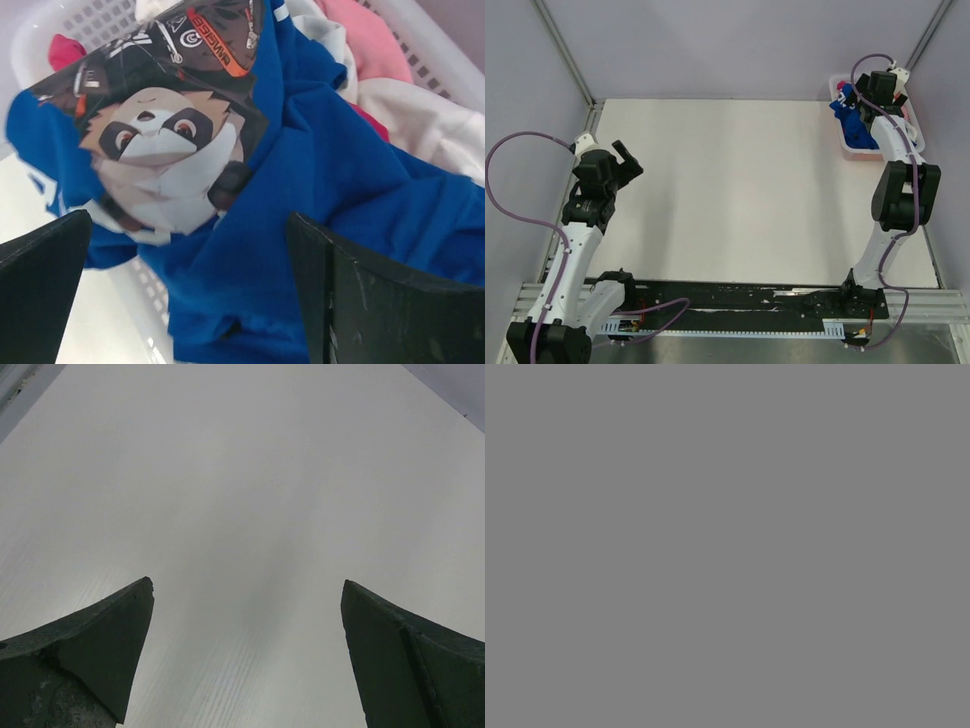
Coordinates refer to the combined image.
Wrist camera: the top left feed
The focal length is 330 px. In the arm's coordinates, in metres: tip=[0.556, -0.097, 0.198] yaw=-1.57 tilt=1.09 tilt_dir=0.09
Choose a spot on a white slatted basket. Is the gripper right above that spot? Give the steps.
White slatted basket: pixel (455, 68)
Spot straight below the gripper: (188, 221)
Gap right in the picture ≈ 0.163 m
Gap up in the picture ≈ 0.100 m
Picture right, in the arm's axes = (cos(yaw), sin(yaw)) = (cos(-1.57), sin(-1.57)) = (0.001, -1.000)
Picture up, in the arm's axes = (-sin(yaw), cos(yaw)) = (1.000, 0.001)
Move = gap right × picture right + gap up × picture up = 0.163 × (0.001, -1.000) + 0.100 × (1.000, 0.001) = (0.100, -0.163) m
New position = tip + move = (0.556, -0.097) + (0.100, -0.163) = (0.656, -0.260) m
Distance to move = √(0.100² + (-0.163)²) = 0.191 m
Lined up (within 0.02 m)? 0.191 ≥ 0.02, so no
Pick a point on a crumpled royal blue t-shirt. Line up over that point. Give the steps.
Crumpled royal blue t-shirt: pixel (348, 174)
Spot straight below the gripper: (188, 221)
Gap right in the picture ≈ 0.084 m
Gap up in the picture ≈ 0.027 m
Picture right, in the arm's axes = (cos(yaw), sin(yaw)) = (cos(-1.57), sin(-1.57)) = (0.001, -1.000)
Picture up, in the arm's axes = (-sin(yaw), cos(yaw)) = (1.000, 0.001)
Move = gap right × picture right + gap up × picture up = 0.084 × (0.001, -1.000) + 0.027 × (1.000, 0.001) = (0.027, -0.084) m
New position = tip + move = (0.556, -0.097) + (0.027, -0.084) = (0.583, -0.181) m
Distance to move = √(0.027² + (-0.084)²) = 0.088 m
Lined up before the move (within 0.02 m)? 0.088 ≥ 0.02, so no
